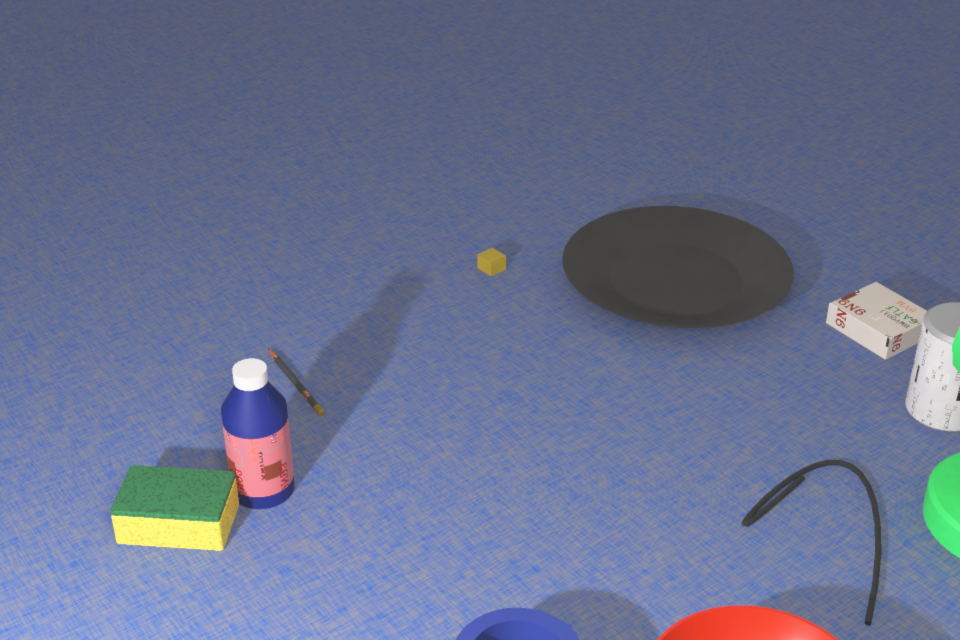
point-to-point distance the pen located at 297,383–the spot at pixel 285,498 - 0.17 m.
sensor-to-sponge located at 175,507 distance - 1.22 m.
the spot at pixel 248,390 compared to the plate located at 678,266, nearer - The spot at pixel 248,390.
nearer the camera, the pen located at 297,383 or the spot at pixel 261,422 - The spot at pixel 261,422.
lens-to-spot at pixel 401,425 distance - 1.38 m.
